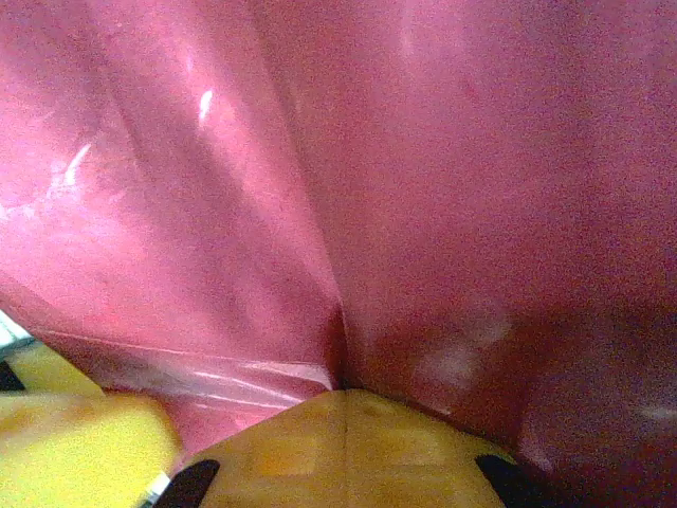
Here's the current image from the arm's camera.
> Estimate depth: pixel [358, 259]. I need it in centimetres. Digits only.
7.4
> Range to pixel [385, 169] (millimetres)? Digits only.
60
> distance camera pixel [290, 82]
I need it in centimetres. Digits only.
6.3
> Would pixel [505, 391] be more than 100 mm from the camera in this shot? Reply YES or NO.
NO
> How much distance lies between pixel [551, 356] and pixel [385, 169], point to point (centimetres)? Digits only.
3.7
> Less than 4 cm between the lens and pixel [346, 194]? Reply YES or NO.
NO
